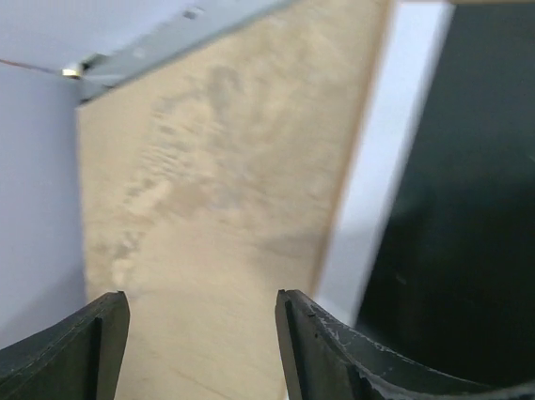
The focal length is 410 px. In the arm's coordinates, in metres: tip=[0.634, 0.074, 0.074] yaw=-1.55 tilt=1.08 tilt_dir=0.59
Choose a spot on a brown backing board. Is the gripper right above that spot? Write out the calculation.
Brown backing board: at (214, 152)
Where the gripper would land: (277, 286)
Gap right in the image ≈ -0.037 m
Gap up in the image ≈ 0.064 m
Image right, in the arm's axes = (cos(yaw), sin(yaw)) = (cos(-1.55), sin(-1.55)) = (0.021, -1.000)
Image up, in the arm's axes = (-sin(yaw), cos(yaw)) = (1.000, 0.021)
Move = gap right × image right + gap up × image up = -0.037 × (0.021, -1.000) + 0.064 × (1.000, 0.021) = (0.063, 0.038) m
Goal = tip + move = (0.634, 0.074) + (0.063, 0.038) = (0.697, 0.112) m
Distance to move = √(0.063² + 0.038²) = 0.074 m
Lined up (within 0.02 m)? 0.074 ≥ 0.02, so no
